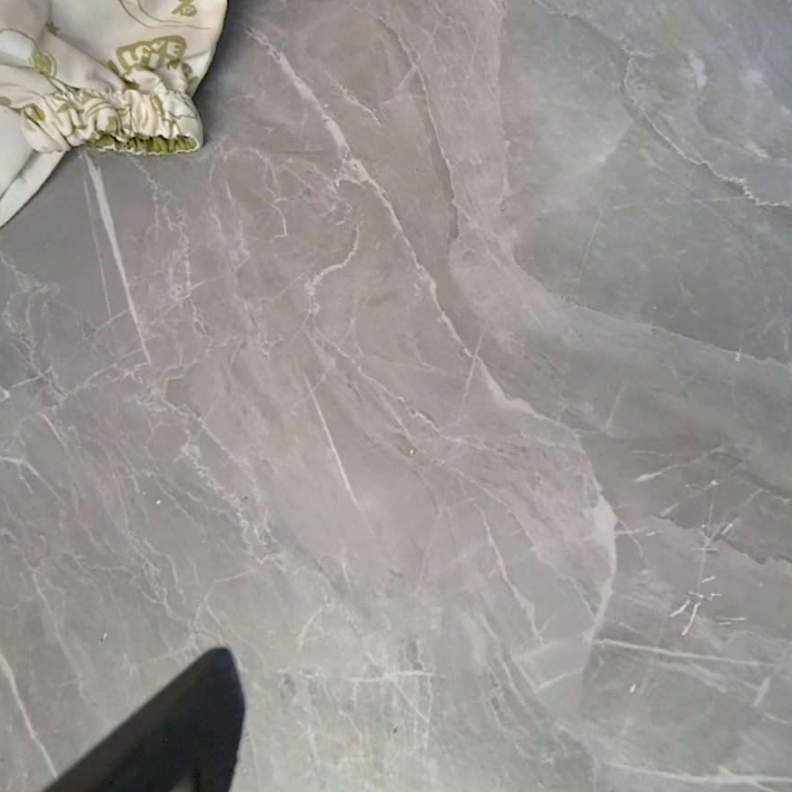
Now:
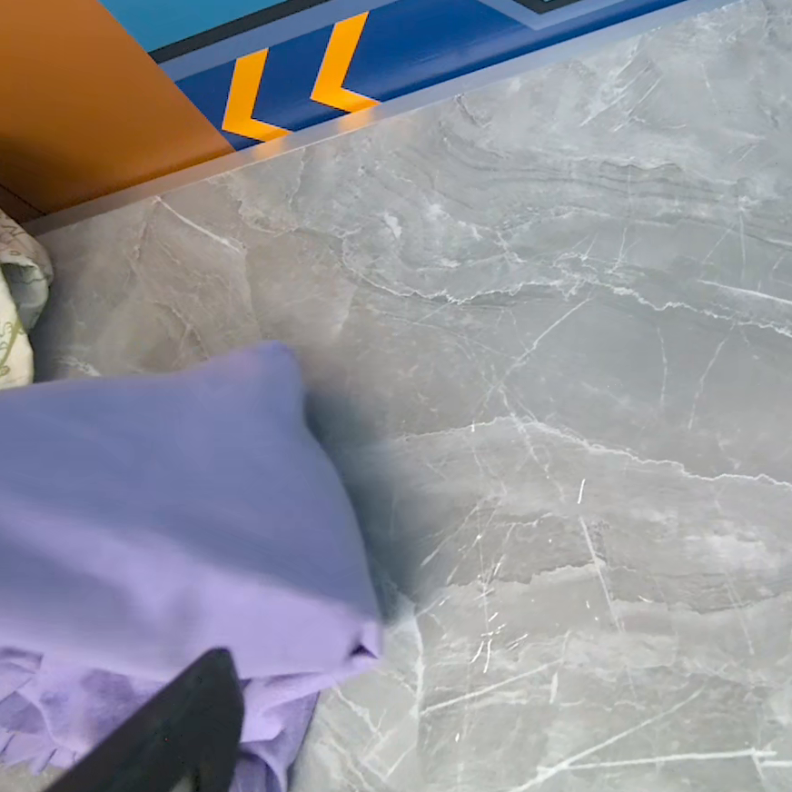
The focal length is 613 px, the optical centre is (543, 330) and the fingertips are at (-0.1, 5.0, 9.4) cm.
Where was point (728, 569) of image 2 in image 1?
out of view
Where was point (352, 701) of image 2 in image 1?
[517, 588]
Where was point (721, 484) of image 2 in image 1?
out of view
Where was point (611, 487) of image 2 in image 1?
out of view
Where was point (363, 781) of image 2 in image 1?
[510, 680]
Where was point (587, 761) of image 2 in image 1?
[780, 789]
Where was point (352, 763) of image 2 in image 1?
[501, 654]
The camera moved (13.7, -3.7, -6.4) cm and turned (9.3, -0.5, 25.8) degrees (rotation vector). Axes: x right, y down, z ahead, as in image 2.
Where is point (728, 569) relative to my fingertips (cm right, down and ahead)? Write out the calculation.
In image 1: out of view, so can't triangulate
Estimated depth ≈ 28.0 cm
Right of the camera ≈ 8.5 cm
Down from the camera ≈ 10.2 cm
From the fingertips = (right, down, depth) − fingertips = (8.5, 10.2, 28.0) − (-0.1, 5.0, 9.4) = (8.6, 5.2, 18.6) cm
Between the fingers? no
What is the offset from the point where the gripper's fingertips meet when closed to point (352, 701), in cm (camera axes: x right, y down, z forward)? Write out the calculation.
In image 1: (517, 588)
Lens distortion: small
Corrected for the turn = (517, 588) rotated by (-9.3, 0.5, -25.8) degrees = (668, 694)
Shift in x = 668 − 352 = 316 px
Pixels from centre = 668 − 543 = 125 px
Depth = (focal length × move right − pixels from centre × move ahead) / shift = (613 × 13.7 − 125 × (-6.4)) / 316 = (8398.1 − (-800)) / 316 = 9198.1 / 316 = 29.1 cm
Right of the camera ≈ -9.0 cm
Down from the camera ≈ 16.5 cm
From the fingertips = (right, down, depth) − fingertips = (-9.0, 16.5, 29.1) − (-0.1, 5.0, 9.4) = (-8.9, 11.5, 19.7) cm
Between the fingers? no
